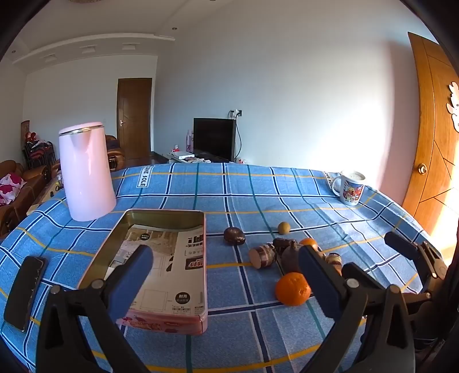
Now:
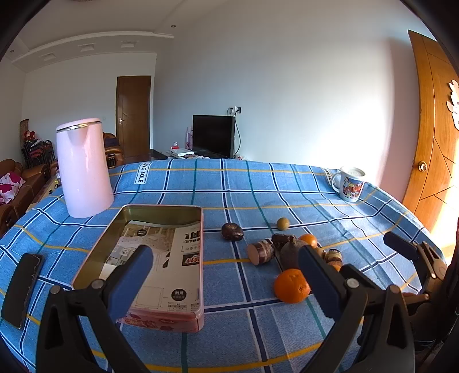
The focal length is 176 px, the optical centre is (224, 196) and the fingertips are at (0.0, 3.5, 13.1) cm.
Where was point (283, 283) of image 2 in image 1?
[284, 286]
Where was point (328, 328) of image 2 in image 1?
[328, 329]
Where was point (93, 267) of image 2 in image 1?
[98, 271]
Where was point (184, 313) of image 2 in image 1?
[188, 316]
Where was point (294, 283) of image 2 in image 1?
[295, 287]
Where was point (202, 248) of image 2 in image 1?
[205, 253]
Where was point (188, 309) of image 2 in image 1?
[192, 312]
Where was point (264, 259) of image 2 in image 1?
[265, 263]
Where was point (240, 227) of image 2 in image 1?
[242, 231]
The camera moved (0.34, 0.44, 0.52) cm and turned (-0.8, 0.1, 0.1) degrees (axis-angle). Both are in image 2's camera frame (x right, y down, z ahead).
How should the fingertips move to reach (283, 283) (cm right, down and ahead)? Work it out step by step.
In image 1: (284, 286)
Lens distortion: too large to triangulate
Depth: about 18.2 cm
Right of the camera: about 7.0 cm
Down from the camera: about 10.4 cm
Offset = (right, down, depth) - fingertips = (7.0, 10.4, 18.2) - (0.0, 3.5, 13.1) = (7.0, 6.9, 5.1) cm
Between the fingers? no
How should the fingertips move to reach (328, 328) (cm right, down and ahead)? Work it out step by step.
In image 1: (328, 329)
Lens distortion: too large to triangulate
Depth: about 13.8 cm
Right of the camera: about 12.5 cm
Down from the camera: about 15.9 cm
Offset = (right, down, depth) - fingertips = (12.5, 15.9, 13.8) - (0.0, 3.5, 13.1) = (12.5, 12.4, 0.7) cm
Between the fingers? no
